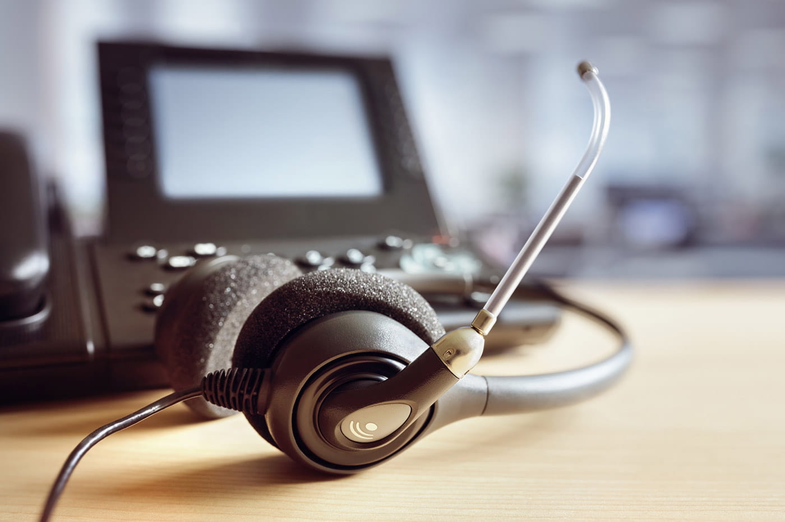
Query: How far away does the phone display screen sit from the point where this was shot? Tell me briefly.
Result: It's 18.6 in away.
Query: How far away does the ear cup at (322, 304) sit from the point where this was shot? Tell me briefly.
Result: It's 10.2 in away.
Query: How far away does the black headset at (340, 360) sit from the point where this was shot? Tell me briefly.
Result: It's 9.8 in away.
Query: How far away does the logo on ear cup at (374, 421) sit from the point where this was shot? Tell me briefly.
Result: It's 9.8 in away.
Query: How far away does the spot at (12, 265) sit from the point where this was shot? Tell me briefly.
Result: It's 13.1 in away.
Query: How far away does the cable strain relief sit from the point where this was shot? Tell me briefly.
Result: It's 10.0 in away.
